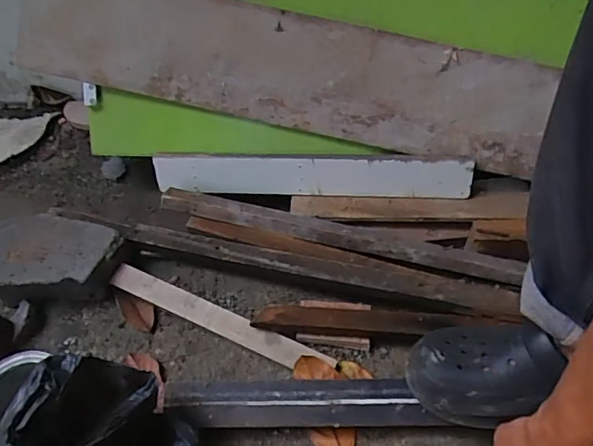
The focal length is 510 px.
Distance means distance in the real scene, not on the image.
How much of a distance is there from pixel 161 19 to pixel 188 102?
0.418ft

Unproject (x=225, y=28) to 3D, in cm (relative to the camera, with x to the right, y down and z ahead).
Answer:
(-10.6, -29.2, 76.6)

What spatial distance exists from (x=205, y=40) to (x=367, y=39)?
9.62 inches

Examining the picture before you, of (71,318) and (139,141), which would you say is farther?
(139,141)

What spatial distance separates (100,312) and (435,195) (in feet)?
1.770

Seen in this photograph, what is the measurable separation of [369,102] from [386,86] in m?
0.035

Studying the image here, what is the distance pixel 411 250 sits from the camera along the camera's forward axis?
0.743 meters

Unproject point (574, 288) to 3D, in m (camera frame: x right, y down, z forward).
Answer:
(0.255, 0.060, 0.466)

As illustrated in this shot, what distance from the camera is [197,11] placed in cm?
75.9

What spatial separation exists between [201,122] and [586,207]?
572 millimetres

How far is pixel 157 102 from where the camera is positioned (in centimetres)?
80.5

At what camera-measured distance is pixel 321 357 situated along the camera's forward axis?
65.9 centimetres

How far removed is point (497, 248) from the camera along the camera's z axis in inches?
28.95

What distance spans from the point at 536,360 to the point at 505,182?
37.2 cm

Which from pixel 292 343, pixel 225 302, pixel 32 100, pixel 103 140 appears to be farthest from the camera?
pixel 32 100

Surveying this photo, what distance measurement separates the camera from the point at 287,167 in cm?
80.2

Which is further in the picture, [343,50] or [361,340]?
[343,50]

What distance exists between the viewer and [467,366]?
54.7cm

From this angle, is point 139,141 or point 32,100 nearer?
point 139,141

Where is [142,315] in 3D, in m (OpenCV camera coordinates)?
(-0.224, 0.134, 0.740)

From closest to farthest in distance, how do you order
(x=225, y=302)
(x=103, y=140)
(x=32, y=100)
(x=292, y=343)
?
(x=292, y=343), (x=225, y=302), (x=103, y=140), (x=32, y=100)

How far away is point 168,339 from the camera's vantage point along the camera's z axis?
2.367ft

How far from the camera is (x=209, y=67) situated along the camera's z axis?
0.785m
